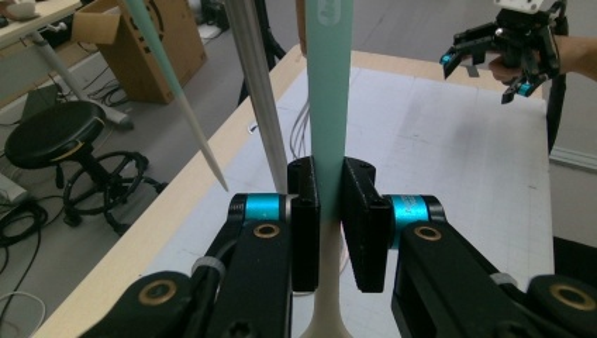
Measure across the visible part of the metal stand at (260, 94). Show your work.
Real size ≈ 1.8 cm
Opposite edges: (251, 97), (272, 92)
Size in pixels = √((272 - 251)² + (97 - 92)²) = 22 px
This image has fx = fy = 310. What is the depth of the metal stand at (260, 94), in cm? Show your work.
Distance from the camera = focal length × real size / size in pixels = 310 × 1.8 / 22 = 25.4 cm
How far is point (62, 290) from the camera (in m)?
1.105
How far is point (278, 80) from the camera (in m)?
0.738
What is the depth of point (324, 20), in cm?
7.6
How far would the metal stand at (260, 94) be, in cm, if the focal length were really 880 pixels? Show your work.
Distance from the camera = focal length × real size / size in pixels = 880 × 1.8 / 22 = 72.0 cm
